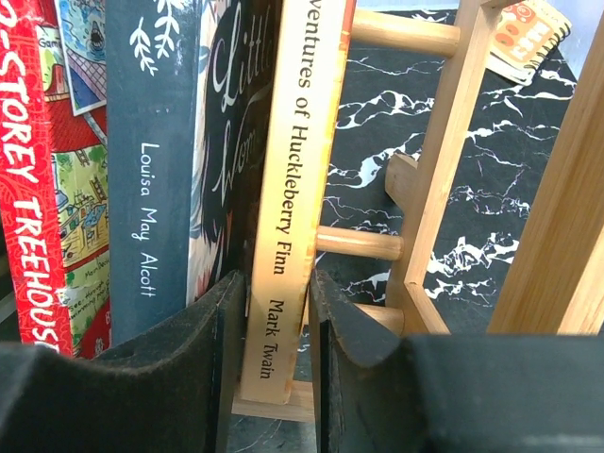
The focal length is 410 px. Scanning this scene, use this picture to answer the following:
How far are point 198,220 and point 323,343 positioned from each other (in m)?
0.045

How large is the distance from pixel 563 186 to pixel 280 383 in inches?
4.14

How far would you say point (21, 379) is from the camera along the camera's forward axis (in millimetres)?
35

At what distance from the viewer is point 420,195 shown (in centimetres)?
22.6

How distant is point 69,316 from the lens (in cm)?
10.9

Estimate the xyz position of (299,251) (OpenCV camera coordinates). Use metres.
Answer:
(-0.001, 0.008, 0.124)

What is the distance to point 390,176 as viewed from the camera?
0.988 feet

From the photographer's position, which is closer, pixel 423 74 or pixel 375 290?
pixel 375 290

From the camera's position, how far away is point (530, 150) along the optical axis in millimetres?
347

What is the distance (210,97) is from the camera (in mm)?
97

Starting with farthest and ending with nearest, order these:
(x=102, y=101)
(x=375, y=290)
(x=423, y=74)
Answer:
(x=423, y=74)
(x=375, y=290)
(x=102, y=101)

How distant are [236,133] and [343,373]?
0.272ft

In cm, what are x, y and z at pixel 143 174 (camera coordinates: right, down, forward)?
(-3.8, -1.2, 9.7)

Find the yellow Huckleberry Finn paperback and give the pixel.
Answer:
(296,142)

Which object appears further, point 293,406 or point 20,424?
point 293,406

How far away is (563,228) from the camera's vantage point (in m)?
0.110

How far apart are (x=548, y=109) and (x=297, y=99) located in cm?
35.2

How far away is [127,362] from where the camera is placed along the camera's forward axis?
67 mm
